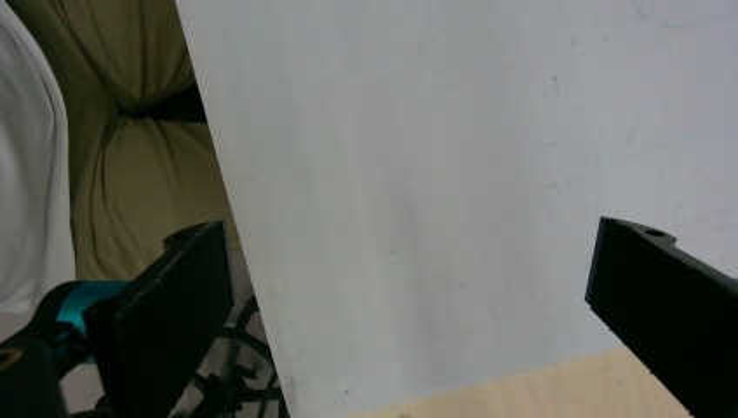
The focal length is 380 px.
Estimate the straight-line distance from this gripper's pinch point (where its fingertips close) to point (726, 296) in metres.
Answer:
0.072

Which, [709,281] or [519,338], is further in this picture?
[519,338]

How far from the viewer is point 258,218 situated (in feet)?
0.859

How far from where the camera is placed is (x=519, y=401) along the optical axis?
10.39 inches

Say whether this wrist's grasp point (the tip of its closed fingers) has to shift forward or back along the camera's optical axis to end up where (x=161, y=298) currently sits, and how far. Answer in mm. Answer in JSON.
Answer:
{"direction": "back", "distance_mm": 43}

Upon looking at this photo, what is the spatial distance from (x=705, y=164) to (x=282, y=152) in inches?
11.23

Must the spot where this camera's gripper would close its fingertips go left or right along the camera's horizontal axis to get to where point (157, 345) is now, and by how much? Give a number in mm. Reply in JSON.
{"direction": "left", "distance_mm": 47}

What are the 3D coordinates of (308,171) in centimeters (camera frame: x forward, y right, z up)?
(26.1, -4.1, 2.5)

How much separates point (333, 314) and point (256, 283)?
5.7 centimetres

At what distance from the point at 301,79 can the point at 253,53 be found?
0.128 feet

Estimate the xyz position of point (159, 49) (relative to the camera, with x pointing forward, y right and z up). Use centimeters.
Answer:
(41.9, -23.3, 17.7)

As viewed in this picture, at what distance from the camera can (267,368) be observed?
943 millimetres

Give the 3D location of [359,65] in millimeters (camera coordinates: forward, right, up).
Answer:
(259, -6, 98)

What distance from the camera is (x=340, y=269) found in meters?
0.260

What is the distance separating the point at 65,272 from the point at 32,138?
0.136m

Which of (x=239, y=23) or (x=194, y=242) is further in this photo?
(x=239, y=23)

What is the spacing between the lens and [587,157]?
0.254 m

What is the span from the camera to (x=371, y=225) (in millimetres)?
259

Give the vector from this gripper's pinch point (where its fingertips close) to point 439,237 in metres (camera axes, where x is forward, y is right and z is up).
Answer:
(0.146, 0.040, -0.013)

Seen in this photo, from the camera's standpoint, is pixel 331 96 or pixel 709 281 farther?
pixel 331 96

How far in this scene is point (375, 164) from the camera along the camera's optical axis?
0.259m

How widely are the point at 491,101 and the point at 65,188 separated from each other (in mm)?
392

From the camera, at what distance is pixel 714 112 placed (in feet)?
0.823

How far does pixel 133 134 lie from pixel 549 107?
407mm

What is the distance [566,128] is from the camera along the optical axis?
255 millimetres
